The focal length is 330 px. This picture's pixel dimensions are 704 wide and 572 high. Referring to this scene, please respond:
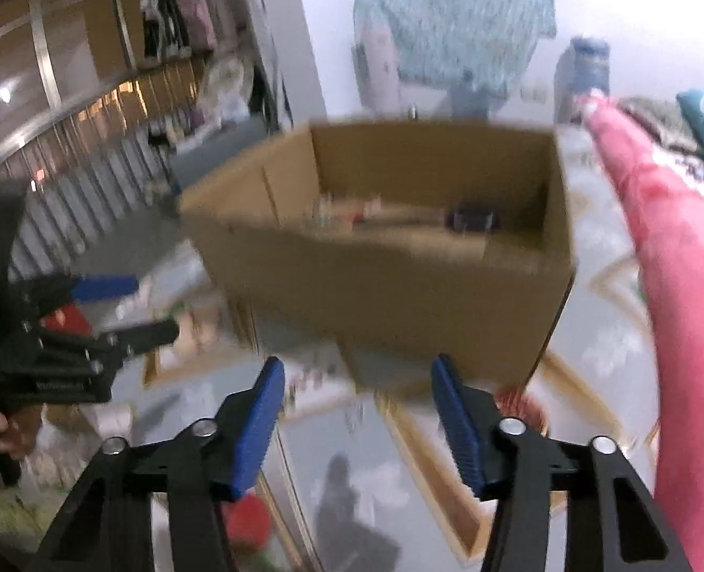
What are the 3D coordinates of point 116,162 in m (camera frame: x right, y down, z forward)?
(-1.768, -0.918, 1.855)

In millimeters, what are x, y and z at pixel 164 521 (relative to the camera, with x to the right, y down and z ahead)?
(-130, 161, 152)

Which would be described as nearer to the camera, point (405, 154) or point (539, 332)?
point (539, 332)

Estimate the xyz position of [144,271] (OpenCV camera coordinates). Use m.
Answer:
(-0.986, -0.066, 1.324)

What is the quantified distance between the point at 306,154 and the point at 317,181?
0.040 m

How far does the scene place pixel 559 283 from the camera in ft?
0.410

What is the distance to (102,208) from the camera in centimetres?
185.5

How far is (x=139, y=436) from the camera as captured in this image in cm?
20.3

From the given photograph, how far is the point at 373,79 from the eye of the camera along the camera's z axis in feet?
5.949

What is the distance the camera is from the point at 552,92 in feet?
4.913

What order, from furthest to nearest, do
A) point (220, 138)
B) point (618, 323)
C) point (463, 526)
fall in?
point (220, 138)
point (618, 323)
point (463, 526)

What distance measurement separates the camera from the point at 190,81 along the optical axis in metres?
2.068

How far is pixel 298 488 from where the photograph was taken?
0.543 feet

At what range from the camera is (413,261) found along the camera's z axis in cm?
15.8

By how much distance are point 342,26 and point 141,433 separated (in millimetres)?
2276

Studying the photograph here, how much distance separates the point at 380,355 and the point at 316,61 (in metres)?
1.886

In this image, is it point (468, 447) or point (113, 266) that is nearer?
point (468, 447)

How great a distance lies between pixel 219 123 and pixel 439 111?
4.621 feet

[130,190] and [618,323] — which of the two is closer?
[618,323]

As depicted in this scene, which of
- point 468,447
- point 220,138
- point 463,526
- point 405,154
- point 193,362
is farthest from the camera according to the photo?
point 220,138

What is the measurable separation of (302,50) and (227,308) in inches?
72.10

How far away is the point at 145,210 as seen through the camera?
1974 millimetres

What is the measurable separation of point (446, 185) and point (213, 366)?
285 millimetres
